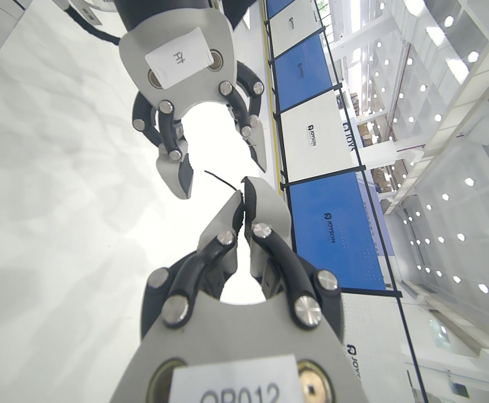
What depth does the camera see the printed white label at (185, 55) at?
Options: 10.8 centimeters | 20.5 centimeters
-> 10.8 centimeters
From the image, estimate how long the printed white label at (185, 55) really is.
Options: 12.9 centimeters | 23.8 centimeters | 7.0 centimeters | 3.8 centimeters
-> 3.8 centimeters
